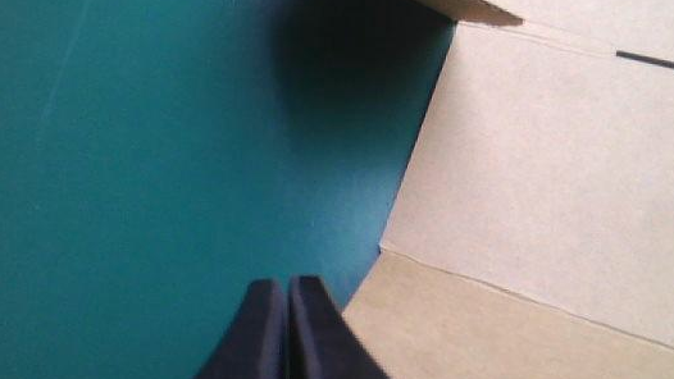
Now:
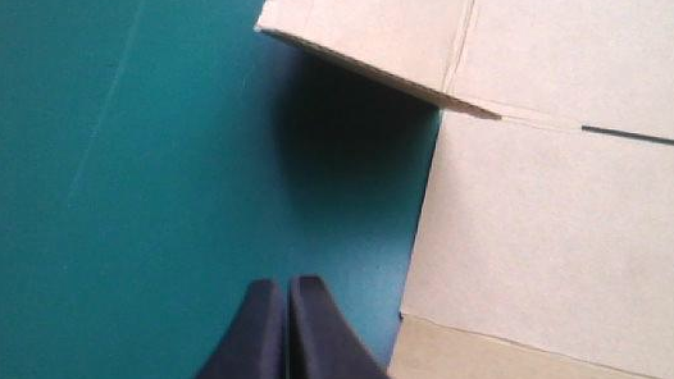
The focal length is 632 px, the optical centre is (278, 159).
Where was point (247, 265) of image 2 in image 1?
[241, 206]
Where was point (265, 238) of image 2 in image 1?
[261, 175]
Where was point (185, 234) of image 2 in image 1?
[170, 172]
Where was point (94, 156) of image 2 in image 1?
[67, 85]
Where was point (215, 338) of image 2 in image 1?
[206, 287]
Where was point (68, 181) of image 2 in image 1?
[39, 113]
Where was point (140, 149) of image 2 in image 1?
[118, 76]
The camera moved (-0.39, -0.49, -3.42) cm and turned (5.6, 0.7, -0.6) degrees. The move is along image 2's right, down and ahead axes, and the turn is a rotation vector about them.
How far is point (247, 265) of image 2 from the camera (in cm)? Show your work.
Same point in image 1: (241, 206)
Lens distortion: small
Corrected for the turn = (241, 206) rotated by (-5.6, -0.7, 0.6) degrees = (232, 268)
Shift in x = 232 - 247 = -15 px
Pixels from centre = 232 - 278 = -46 px
Depth = (focal length * move right - pixels from centre * move ahead) / shift = (632 * (-0.39) - (-46) * (-3.42)) / (-15) = (-246.48 - 157.32) / (-15) = -403.8 / (-15) = 26.9 cm
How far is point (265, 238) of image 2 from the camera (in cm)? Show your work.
Same point in image 1: (261, 175)
Lens distortion: small
Corrected for the turn = (261, 175) rotated by (-5.6, -0.7, 0.6) degrees = (253, 237)
Shift in x = 253 - 265 = -12 px
Pixels from centre = 253 - 278 = -25 px
Depth = (focal length * move right - pixels from centre * move ahead) / shift = (632 * (-0.39) - (-25) * (-3.42)) / (-12) = (-246.48 - 85.5) / (-12) = -331.98 / (-12) = 27.7 cm
